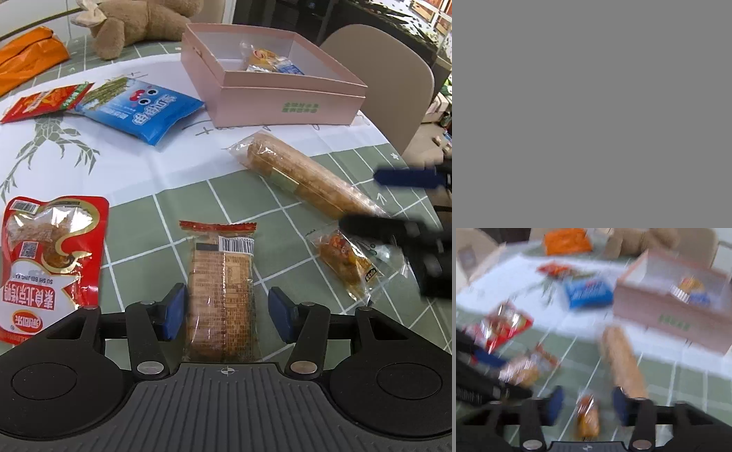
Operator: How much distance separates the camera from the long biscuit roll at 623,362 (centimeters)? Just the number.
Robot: 19.4
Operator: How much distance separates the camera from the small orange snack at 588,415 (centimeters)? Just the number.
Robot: 16.3
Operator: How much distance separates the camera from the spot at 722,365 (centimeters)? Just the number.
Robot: 22.6
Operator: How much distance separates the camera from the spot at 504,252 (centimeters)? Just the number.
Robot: 70.4
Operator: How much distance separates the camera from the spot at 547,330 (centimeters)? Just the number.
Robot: 29.0
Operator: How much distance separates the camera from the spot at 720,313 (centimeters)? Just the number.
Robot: 21.1
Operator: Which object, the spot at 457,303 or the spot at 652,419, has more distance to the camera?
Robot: spot at 457,303
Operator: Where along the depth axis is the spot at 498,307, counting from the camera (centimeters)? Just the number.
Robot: 33.3
